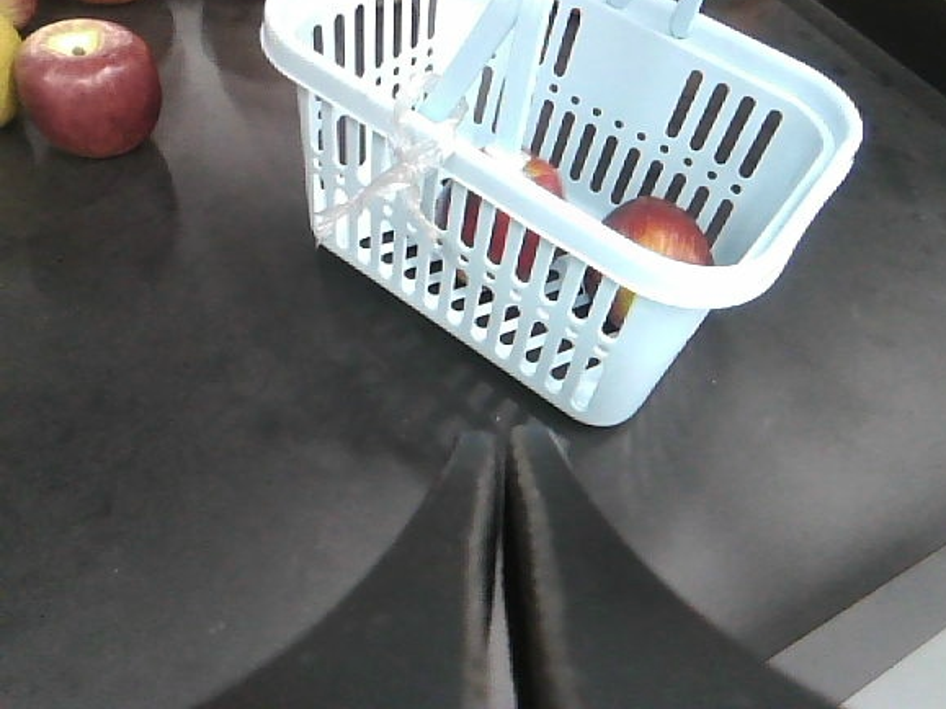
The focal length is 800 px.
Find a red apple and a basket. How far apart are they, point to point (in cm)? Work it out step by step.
Red apple: pixel (85, 71), depth ≈ 47.6 cm
Basket: pixel (626, 95), depth ≈ 49.4 cm
Difference across the image ≈ 31.9 cm
Depth difference = 49.4 − 47.6 = 1.8 cm
Straight-line distance = √(difference across the image² + depth difference²) = √(31.9² + 1.8²) = 32.0 cm
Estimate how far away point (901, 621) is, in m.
0.325
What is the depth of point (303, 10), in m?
0.405
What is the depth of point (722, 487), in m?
0.433
